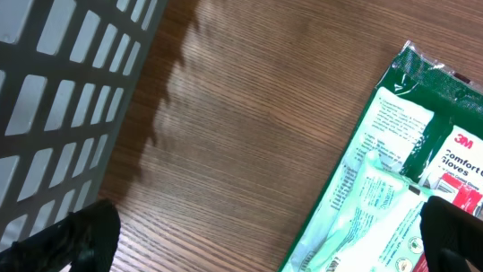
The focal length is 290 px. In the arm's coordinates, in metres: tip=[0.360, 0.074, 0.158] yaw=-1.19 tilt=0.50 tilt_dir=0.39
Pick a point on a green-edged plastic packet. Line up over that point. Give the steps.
Green-edged plastic packet: pixel (440, 132)
Spot straight below the gripper: (270, 156)
Error right in the picture ≈ 0.149 m
Error up in the picture ≈ 0.024 m
Picture right, in the arm's axes = (cos(yaw), sin(yaw)) = (cos(-1.19), sin(-1.19)) = (0.372, -0.928)
Picture up, in the arm's axes = (-sin(yaw), cos(yaw)) = (0.928, 0.372)
Move = error right × picture right + error up × picture up = 0.149 × (0.372, -0.928) + 0.024 × (0.928, 0.372) = (0.078, -0.129) m
Target = tip + move = (0.360, 0.074) + (0.078, -0.129) = (0.438, -0.055) m
Length of the move = √(0.078² + (-0.129)²) = 0.151 m
Lined up before the move (within 0.02 m)? 0.151 ≥ 0.02, so no
